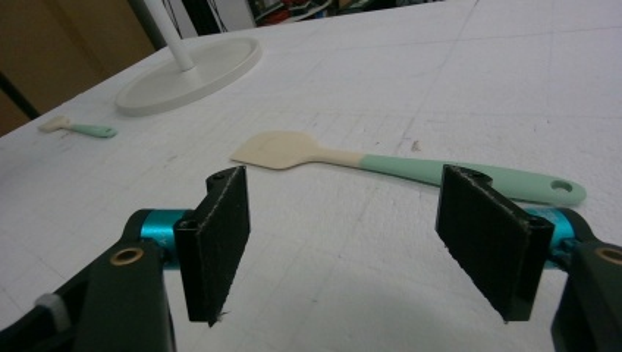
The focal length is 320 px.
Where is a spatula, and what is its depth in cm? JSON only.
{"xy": [396, 167], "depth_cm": 18.0}
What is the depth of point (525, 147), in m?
0.171
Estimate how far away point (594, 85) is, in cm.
19.3
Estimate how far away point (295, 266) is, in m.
0.154
